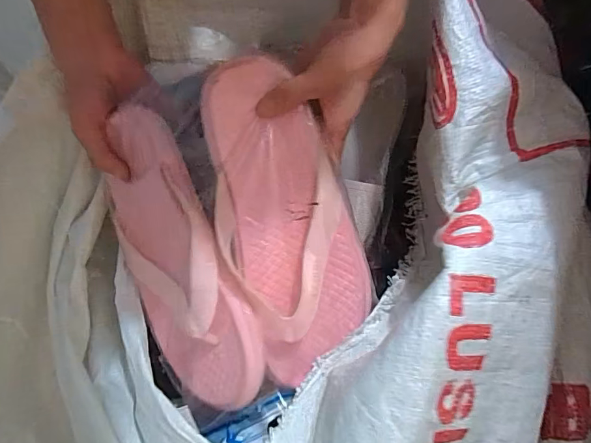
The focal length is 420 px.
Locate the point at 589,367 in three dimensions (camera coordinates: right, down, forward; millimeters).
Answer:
(231, 115, 338)

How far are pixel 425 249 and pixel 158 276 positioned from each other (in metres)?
0.247

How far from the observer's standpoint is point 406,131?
454 mm

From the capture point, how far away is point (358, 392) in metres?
0.272

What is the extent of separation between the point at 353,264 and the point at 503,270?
109 mm

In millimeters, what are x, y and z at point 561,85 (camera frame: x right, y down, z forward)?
(208, -107, 336)

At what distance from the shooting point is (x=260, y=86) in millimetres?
317

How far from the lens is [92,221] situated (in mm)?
390

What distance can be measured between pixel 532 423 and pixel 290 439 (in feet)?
0.559

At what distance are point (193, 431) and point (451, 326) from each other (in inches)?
7.53

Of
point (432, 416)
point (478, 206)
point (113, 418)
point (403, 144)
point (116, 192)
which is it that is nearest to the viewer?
point (432, 416)

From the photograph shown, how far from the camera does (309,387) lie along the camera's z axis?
331 mm

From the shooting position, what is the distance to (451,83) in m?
0.314

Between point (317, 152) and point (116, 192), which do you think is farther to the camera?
point (116, 192)

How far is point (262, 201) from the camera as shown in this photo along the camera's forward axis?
31.7cm

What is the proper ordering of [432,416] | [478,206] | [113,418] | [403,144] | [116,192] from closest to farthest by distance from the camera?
[432,416] → [478,206] → [113,418] → [116,192] → [403,144]

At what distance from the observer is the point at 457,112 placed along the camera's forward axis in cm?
31.2

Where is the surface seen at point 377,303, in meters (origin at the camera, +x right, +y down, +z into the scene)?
(0.069, 0.069, 0.358)

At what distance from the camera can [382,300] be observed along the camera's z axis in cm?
36.0

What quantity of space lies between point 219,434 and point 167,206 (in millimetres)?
187

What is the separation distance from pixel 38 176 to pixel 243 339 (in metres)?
0.281

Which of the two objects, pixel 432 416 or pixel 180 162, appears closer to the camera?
pixel 432 416
